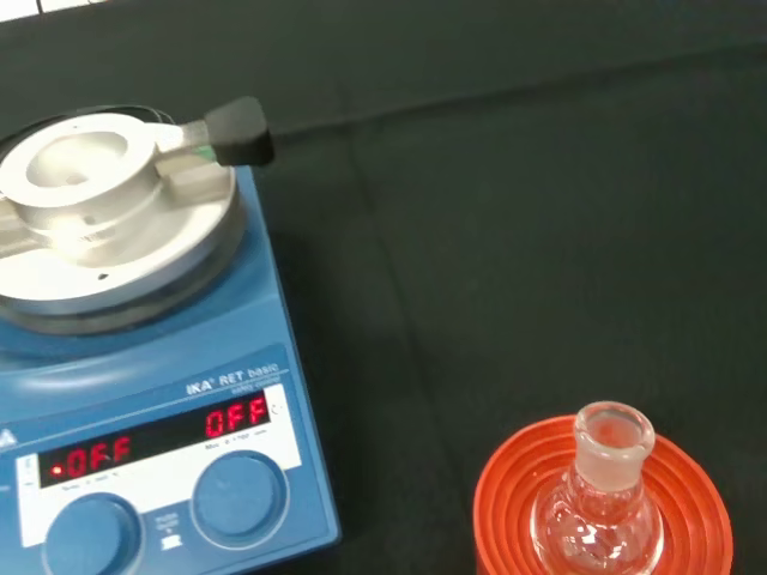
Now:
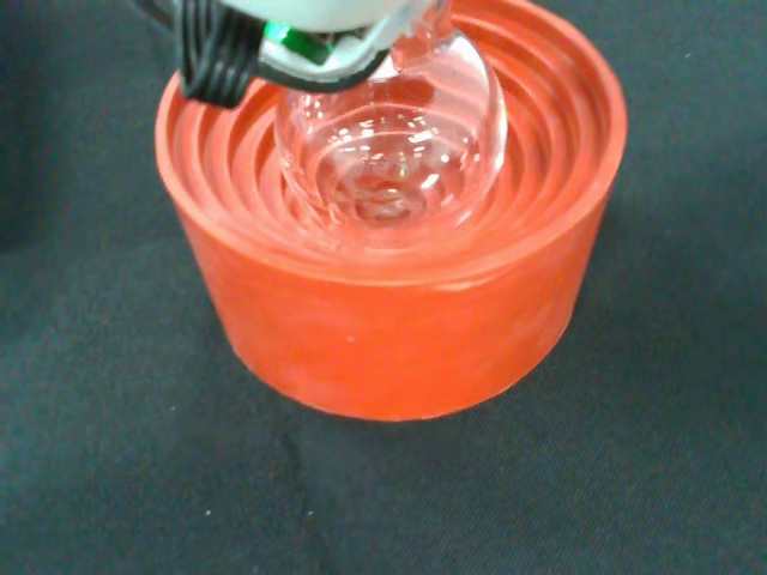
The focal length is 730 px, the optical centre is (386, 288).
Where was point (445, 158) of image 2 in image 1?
[631, 557]
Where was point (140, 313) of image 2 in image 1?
out of view
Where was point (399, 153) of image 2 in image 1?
[605, 552]
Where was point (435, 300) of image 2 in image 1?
out of view
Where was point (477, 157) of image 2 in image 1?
[649, 556]
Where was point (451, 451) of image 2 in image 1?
out of view
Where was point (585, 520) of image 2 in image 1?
out of view
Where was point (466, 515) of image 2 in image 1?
out of view
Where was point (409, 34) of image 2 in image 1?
[616, 503]
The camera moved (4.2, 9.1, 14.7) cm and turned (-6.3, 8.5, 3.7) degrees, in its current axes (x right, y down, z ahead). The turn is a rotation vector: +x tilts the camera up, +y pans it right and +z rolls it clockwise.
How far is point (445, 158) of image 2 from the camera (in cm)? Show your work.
Match in image 1: (631, 557)
Lens distortion: small
With the camera's turn undone = (631, 557) rotated by (6.3, -8.5, -3.7) degrees = (523, 449)
Parallax in y = 449 - 158 = 291 px
Pixels from centre = 449 - 288 = 161 px
Depth = (focal length * move down - pixels from centre * move ahead) / parallax = (730 * 9.1 - 161 * 14.7) / 291 = (6643 - 2366.7) / 291 = 4276.3 / 291 = 14.7 cm
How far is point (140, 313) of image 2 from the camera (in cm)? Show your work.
Match in image 1: out of view, so can't triangulate
Depth by eye ≈ 18.2 cm
